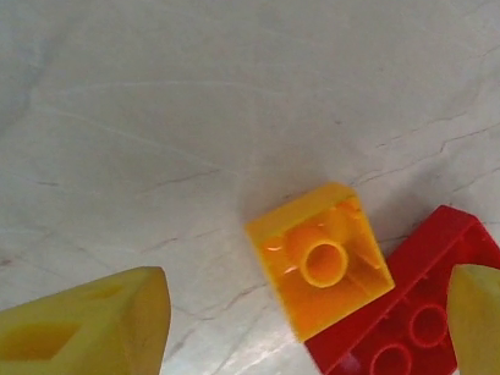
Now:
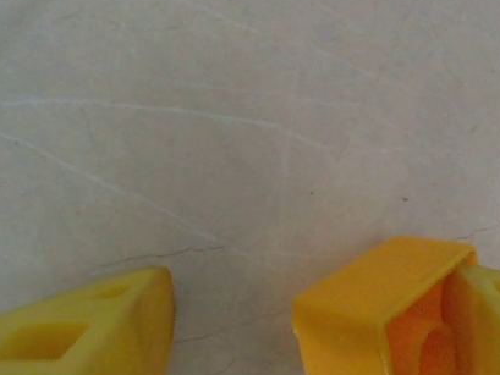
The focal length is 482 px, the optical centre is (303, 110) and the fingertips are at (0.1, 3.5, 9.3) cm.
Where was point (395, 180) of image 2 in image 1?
[329, 110]
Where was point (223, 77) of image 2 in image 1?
[201, 56]
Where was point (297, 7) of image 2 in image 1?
[245, 2]
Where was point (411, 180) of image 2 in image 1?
[340, 109]
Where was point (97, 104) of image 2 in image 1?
[121, 84]
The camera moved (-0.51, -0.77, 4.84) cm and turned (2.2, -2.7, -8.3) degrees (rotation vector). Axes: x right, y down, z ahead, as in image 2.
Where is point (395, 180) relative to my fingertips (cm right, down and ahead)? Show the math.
Match in image 1: (329, 110)
Lens distortion: small
Corrected for the turn = (329, 110) rotated by (-2.2, 2.7, 8.3) degrees = (350, 134)
Parallax in y = 134 - 180 = -46 px
Pixels from centre = 134 - 110 = 24 px
Depth = (focal length * move down - pixels from centre * move ahead) / parallax = (482 * (-0.77) - 24 * 4.84) / (-46) = (-371.14 - 116.16) / (-46) = -487.3 / (-46) = 10.6 cm
Right of the camera = (x - centre x) * depth / focal length = (395 - 303) * 10.6 / 482 = 2.0 cm
Down from the camera = (y - centre y) * depth / focal length = (180 - 110) * 10.6 / 482 = 1.5 cm
From the fingertips = (right, down, depth) - fingertips = (2.0, 1.5, 10.6) - (0.1, 3.5, 9.3) = (1.9, -2.0, 1.3) cm
Would closing now pinch that exact spot? no
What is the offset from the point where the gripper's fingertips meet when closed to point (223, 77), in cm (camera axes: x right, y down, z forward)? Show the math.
Match in image 1: (201, 56)
Lens distortion: small
Corrected for the turn = (201, 56) rotated by (-2.2, 2.7, 8.3) degrees = (232, 63)
Parallax in y = 63 - 77 = -14 px
Pixels from centre = 63 - 110 = -47 px
Depth = (focal length * move down - pixels from centre * move ahead) / parallax = (482 * (-0.77) - (-47) * 4.84) / (-14) = (-371.14 - (-227.48)) / (-14) = -143.66 / (-14) = 10.3 cm
Right of the camera = (x - centre x) * depth / focal length = (223 - 303) * 10.3 / 482 = -1.7 cm
Down from the camera = (y - centre y) * depth / focal length = (77 - 110) * 10.3 / 482 = -0.7 cm
From the fingertips = (right, down, depth) - fingertips = (-1.7, -0.7, 10.3) - (0.1, 3.5, 9.3) = (-1.8, -4.2, 1.0) cm
Would closing now pinch that exact spot? no
